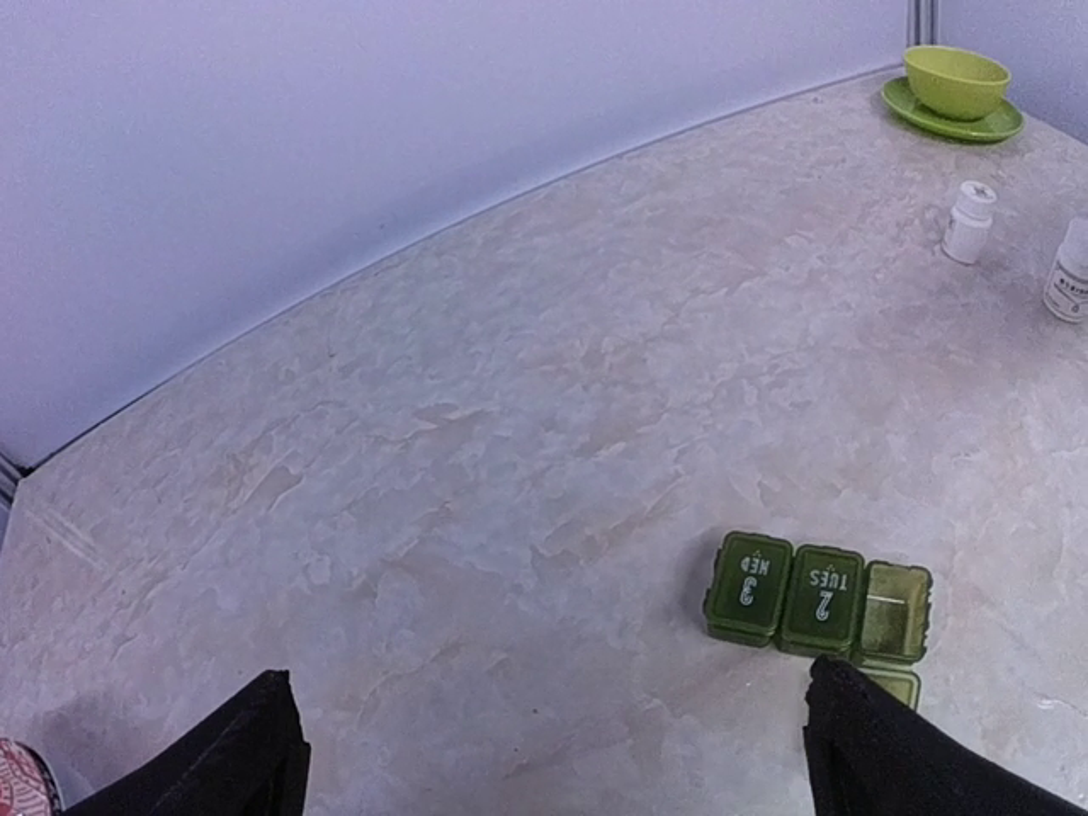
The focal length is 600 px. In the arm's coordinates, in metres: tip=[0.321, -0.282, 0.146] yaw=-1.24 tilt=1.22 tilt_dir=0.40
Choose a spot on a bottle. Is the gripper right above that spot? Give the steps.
Bottle: at (973, 213)
Spot straight below the gripper: (632, 789)
Error right in the picture ≈ 0.257 m
Error up in the picture ≈ 0.259 m
Picture right, in the arm's axes = (cos(yaw), sin(yaw)) = (cos(-1.24), sin(-1.24)) = (0.325, -0.946)
Picture up, in the arm's axes = (-sin(yaw), cos(yaw)) = (0.946, 0.325)
Move = error right × picture right + error up × picture up = 0.257 × (0.325, -0.946) + 0.259 × (0.946, 0.325) = (0.329, -0.159) m
New position = tip + move = (0.321, -0.282) + (0.329, -0.159) = (0.650, -0.441) m
Distance to move = √(0.329² + (-0.159)²) = 0.365 m
Lined up (within 0.02 m)? 0.365 ≥ 0.02, so no
